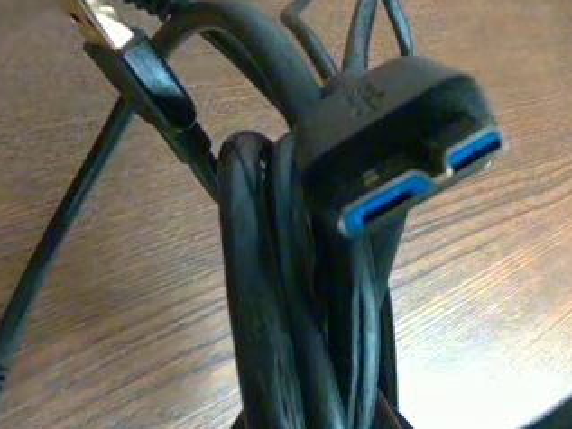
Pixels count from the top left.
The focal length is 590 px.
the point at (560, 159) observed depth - 40.6 cm
